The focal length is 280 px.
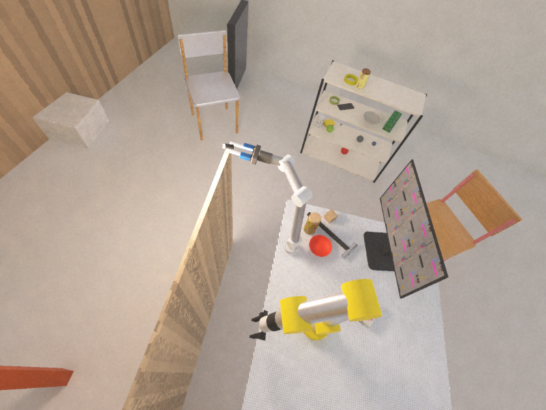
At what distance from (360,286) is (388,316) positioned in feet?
2.142

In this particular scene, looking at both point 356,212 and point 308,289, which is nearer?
point 308,289

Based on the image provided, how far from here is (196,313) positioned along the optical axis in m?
1.515

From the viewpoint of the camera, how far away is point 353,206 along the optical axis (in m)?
2.720

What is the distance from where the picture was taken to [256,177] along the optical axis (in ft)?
9.076

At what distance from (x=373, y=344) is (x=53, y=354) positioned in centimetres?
200.1

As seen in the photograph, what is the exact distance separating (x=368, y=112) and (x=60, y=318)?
2.864 meters

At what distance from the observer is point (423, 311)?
4.571ft

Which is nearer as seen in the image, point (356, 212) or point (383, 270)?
point (383, 270)

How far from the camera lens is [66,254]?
218.5 centimetres

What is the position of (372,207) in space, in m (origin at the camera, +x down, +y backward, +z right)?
(0.023, -2.742, 0.967)

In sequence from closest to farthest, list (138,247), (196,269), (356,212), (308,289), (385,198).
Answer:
(196,269) → (308,289) → (385,198) → (138,247) → (356,212)

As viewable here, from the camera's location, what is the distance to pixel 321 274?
4.691 feet

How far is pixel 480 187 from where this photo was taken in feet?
6.447

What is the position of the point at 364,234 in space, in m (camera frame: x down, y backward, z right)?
(0.164, -1.565, 0.503)

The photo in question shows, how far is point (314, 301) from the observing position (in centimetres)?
92.6

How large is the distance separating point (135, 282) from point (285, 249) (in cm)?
134.4

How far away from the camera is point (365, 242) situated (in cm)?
153.9

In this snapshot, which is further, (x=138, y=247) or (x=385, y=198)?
(x=138, y=247)

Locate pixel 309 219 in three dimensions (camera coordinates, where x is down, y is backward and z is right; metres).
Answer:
(0.074, -1.432, 0.184)

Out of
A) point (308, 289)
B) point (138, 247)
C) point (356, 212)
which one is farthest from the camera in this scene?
point (356, 212)

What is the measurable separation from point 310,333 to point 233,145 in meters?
0.912

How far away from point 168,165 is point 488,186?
259.3cm
